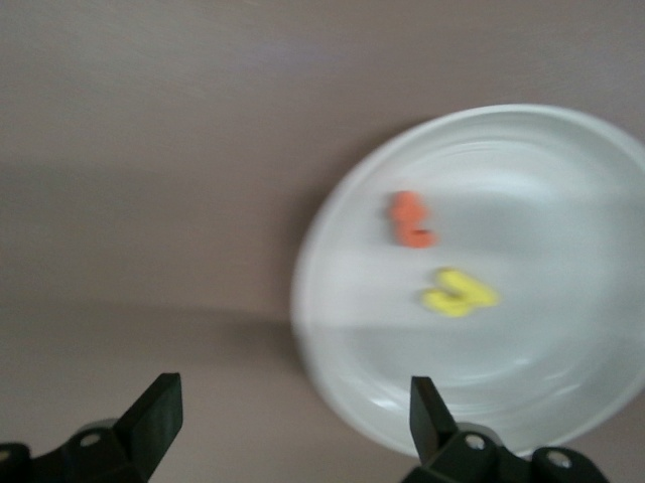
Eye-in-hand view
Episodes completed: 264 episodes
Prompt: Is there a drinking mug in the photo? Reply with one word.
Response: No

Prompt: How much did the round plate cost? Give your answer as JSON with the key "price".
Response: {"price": "can't tell from the photo"}

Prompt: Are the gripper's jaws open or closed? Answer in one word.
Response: Open

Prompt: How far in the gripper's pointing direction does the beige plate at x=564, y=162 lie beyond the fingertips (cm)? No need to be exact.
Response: approx. 5 centimetres

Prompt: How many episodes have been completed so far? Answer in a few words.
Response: 264 episodes

